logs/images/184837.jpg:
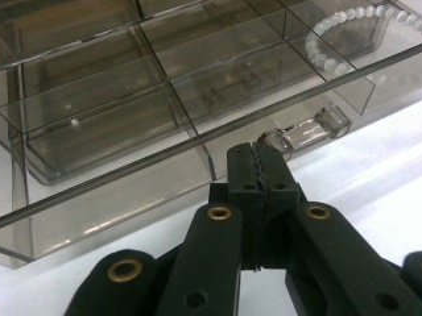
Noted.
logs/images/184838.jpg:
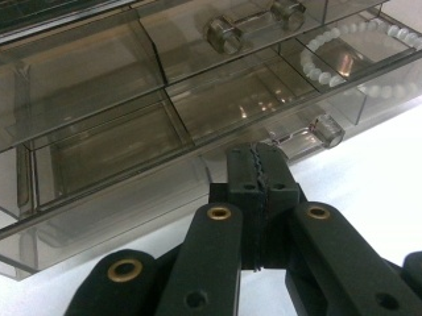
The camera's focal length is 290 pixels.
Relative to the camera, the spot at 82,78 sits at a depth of 0.10m.
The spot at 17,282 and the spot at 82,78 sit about 0.12m from each other.
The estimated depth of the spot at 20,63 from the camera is 0.09m.
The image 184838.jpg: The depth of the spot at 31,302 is 0.14m.
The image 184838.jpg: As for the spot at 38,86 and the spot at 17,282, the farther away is the spot at 17,282.
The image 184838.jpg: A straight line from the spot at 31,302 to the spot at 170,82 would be 0.13m long.
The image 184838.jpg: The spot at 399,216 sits 0.14m from the camera.
